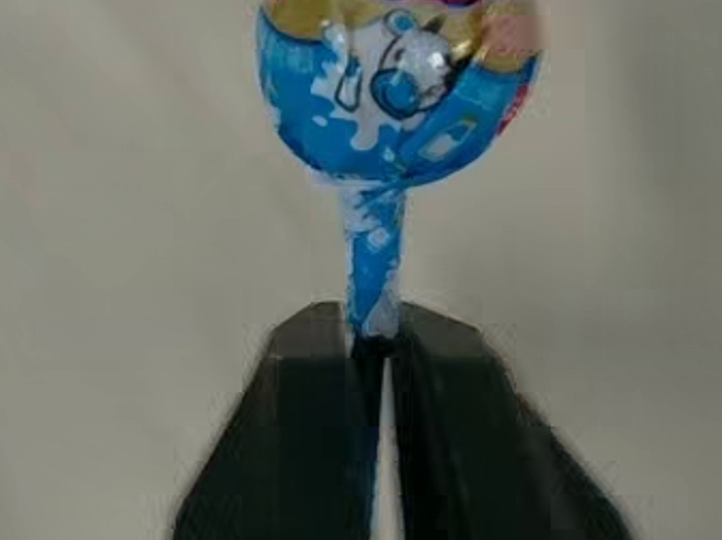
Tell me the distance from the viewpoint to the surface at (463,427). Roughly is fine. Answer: Its depth is about 7cm.
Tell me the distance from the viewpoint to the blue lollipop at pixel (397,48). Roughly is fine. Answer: Its depth is about 8cm.
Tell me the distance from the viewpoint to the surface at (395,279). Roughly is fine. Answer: Its depth is about 9cm.
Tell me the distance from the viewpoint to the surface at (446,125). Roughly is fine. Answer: Its depth is about 8cm.
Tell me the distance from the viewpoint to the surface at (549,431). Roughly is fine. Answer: Its depth is about 8cm.
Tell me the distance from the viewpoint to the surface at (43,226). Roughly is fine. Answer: Its depth is about 16cm.
